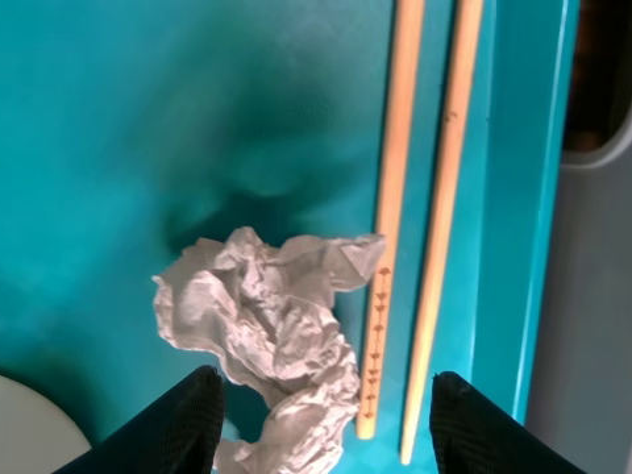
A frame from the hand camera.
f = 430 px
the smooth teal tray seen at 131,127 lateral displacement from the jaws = left by 58 mm
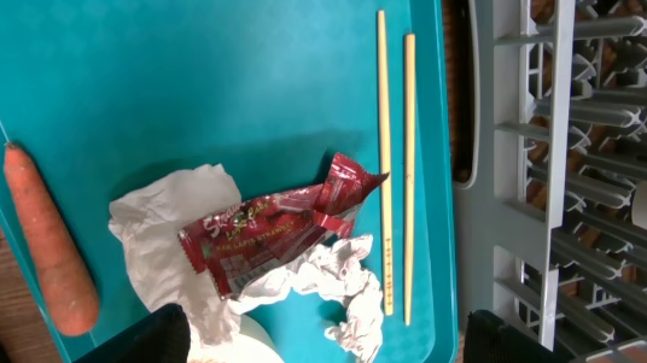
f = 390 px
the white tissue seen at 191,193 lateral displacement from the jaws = left by 90 mm
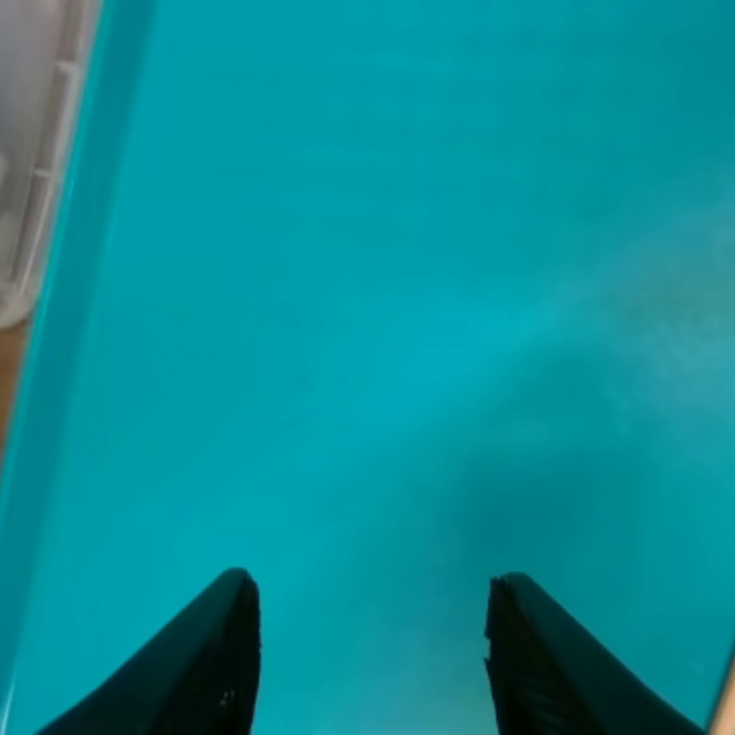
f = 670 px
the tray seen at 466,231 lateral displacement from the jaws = right by 31 mm
